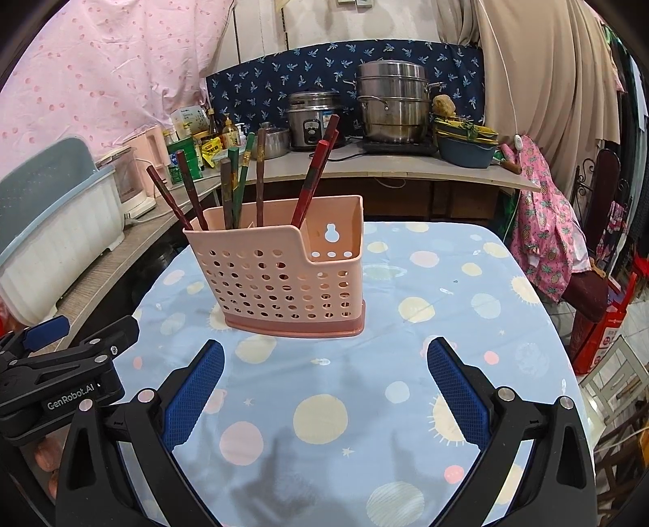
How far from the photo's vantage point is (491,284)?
1.038 feet

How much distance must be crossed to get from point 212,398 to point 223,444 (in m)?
0.057

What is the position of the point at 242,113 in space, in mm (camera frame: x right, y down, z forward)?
(-453, -865, 1117)

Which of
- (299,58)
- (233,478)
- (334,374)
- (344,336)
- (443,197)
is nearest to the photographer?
(233,478)

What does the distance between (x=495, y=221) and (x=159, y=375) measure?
1116 millimetres

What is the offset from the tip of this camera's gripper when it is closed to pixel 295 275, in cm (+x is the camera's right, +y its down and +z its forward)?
(-3.0, -3.4, 11.0)

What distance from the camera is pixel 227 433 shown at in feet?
0.658

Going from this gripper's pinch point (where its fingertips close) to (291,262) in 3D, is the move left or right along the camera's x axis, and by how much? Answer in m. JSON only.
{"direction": "left", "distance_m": 0.033}

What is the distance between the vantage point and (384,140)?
2.678ft

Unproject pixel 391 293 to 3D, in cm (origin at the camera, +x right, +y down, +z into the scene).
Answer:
(8.9, 2.8, 33.3)

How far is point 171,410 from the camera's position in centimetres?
6.2

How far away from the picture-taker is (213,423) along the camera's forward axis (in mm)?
209

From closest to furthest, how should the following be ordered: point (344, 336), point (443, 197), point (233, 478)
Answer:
point (233, 478) < point (344, 336) < point (443, 197)

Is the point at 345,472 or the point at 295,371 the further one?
the point at 295,371

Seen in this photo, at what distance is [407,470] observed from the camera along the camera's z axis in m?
0.159

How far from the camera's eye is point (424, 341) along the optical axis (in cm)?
26.3

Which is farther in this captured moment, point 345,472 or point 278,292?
point 278,292

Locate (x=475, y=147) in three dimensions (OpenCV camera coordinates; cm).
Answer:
(48.2, -40.4, 63.5)

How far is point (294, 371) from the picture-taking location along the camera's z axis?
0.254m

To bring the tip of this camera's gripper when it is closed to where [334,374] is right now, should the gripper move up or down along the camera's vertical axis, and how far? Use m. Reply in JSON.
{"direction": "down", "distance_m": 0.070}

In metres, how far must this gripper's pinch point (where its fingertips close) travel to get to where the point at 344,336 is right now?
0.160

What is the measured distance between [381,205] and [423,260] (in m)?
0.508

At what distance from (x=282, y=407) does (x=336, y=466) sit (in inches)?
3.22

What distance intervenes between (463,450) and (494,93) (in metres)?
1.271

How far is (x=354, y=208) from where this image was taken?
0.818ft

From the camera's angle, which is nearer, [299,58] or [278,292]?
[278,292]

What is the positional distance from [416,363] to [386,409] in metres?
0.062
